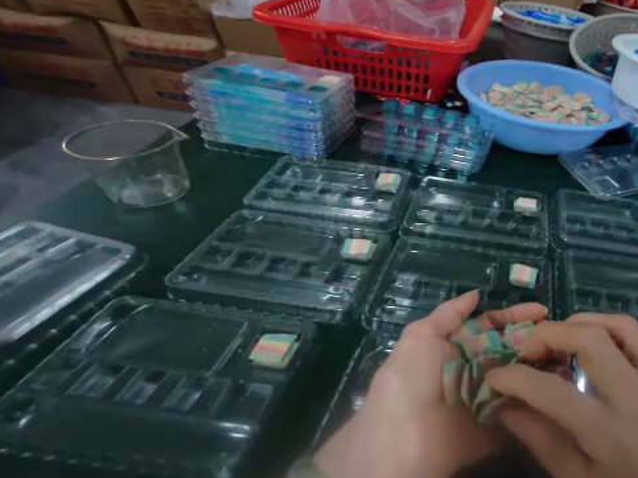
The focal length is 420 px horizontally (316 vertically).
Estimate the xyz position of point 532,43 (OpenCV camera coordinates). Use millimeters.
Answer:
(415, -543, 721)

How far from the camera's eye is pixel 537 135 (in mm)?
491

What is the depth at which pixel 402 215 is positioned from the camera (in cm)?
44.6

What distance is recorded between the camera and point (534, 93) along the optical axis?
1.944 ft

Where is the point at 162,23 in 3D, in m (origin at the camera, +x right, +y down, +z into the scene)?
(-0.510, -0.921, 1.451)

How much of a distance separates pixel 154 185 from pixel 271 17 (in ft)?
1.104

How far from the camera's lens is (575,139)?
47.6 centimetres

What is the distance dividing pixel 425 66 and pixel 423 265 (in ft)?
1.402

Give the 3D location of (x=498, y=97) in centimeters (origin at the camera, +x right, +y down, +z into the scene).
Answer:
(26.3, -29.0, 58.7)

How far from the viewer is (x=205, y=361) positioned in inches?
14.79

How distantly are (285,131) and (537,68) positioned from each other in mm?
394

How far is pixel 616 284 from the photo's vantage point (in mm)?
360

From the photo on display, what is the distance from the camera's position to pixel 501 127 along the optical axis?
49.8 centimetres

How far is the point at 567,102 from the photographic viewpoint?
21.45 inches

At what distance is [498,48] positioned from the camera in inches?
29.98
